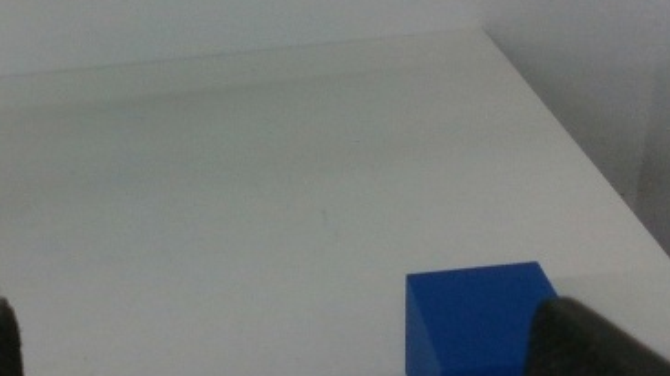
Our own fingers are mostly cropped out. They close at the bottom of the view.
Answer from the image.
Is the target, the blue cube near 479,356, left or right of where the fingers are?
right
